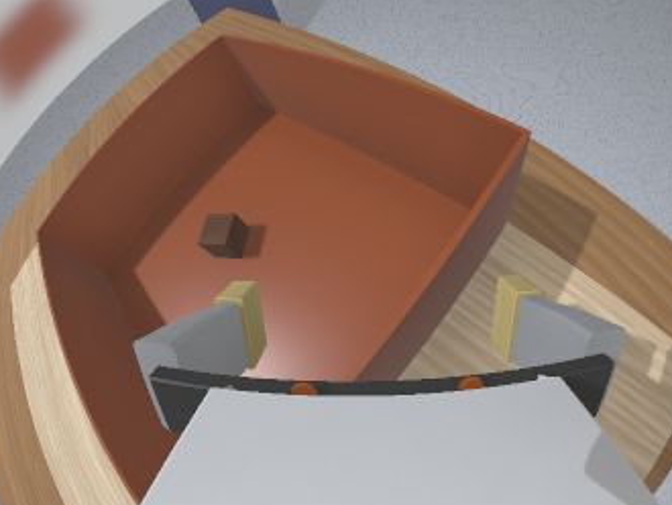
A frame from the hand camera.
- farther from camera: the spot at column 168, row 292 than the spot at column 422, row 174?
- Yes
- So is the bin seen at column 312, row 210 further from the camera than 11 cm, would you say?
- Yes
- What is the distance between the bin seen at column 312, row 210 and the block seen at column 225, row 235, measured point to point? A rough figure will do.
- 6 cm
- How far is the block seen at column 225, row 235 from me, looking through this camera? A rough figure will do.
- 20 cm
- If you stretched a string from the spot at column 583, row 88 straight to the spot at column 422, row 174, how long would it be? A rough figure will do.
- 129 cm
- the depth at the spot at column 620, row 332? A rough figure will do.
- 6 cm
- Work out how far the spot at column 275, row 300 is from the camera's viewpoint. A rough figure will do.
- 20 cm
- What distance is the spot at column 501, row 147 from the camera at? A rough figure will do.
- 13 cm
